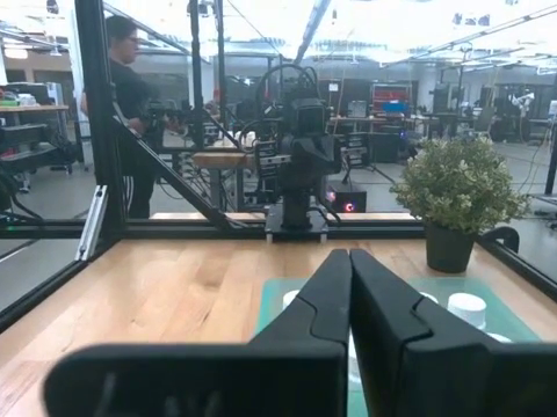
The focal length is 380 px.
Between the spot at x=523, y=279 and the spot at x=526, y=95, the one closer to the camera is the spot at x=523, y=279.
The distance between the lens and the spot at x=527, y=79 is 4464mm.
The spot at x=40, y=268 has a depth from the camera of 716mm.
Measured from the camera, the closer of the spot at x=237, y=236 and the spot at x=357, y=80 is the spot at x=237, y=236.
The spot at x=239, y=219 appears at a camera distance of 817mm.
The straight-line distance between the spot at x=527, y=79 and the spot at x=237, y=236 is 5182mm.
